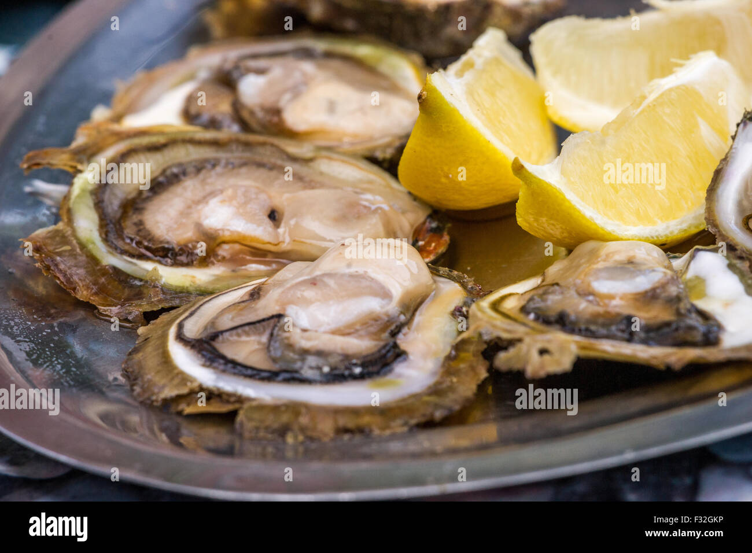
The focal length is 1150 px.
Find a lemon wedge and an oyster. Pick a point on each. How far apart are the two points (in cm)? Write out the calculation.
Lemon wedge: pixel (476, 129), depth ≈ 25.2 cm
Oyster: pixel (208, 212), depth ≈ 25.7 cm
Offset in the image plane ≈ 6.2 cm
Depth offset = 25.7 − 25.2 = 0.5 cm
Total distance = √(offset in the image plane² + depth offset²) = √(6.2² + 0.5²) = 6.2 cm
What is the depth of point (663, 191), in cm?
24.9
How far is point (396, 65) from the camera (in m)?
0.320
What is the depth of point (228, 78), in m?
0.318
